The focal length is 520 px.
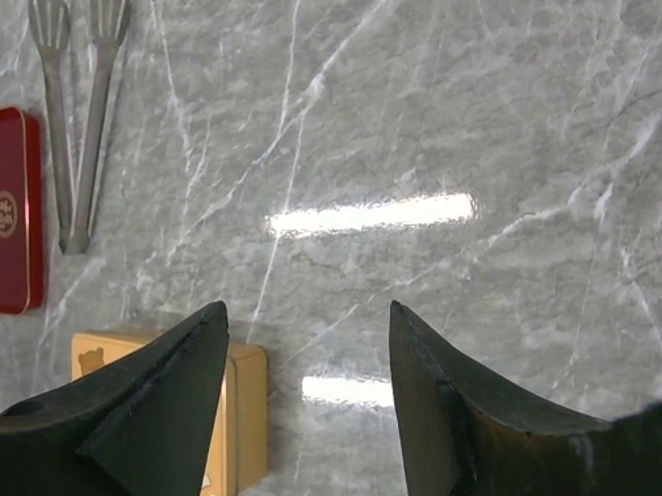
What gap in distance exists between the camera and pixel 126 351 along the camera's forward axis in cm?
43.2

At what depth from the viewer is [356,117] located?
0.38 meters

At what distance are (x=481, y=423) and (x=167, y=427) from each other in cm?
5.6

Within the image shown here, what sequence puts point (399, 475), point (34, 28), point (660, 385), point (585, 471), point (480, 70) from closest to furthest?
point (585, 471), point (660, 385), point (480, 70), point (399, 475), point (34, 28)

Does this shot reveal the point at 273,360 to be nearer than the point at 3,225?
Yes

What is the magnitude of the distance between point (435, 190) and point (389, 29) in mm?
120

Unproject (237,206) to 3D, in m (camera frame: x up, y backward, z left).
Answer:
(0.035, -0.436, 0.080)

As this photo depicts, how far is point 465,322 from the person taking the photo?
34.0 centimetres

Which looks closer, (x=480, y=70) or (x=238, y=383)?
(x=480, y=70)

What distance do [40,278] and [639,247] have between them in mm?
581

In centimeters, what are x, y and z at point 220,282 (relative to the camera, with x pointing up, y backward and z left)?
(-3.0, -44.7, 9.7)

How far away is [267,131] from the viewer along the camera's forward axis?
41.9 cm

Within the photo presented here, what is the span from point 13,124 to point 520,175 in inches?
22.78

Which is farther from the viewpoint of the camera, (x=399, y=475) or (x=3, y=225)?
(x=3, y=225)

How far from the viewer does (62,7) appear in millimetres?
553

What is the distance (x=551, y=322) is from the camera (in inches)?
12.37

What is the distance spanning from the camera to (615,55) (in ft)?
0.97

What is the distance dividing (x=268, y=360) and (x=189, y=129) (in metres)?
0.22

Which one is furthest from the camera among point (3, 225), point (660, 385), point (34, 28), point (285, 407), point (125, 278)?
point (3, 225)

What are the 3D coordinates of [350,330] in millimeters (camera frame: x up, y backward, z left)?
(-61, -384, -14)

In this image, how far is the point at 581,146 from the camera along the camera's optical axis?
0.999 feet

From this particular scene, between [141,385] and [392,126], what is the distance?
0.31 meters

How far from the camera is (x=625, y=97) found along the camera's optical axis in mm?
293
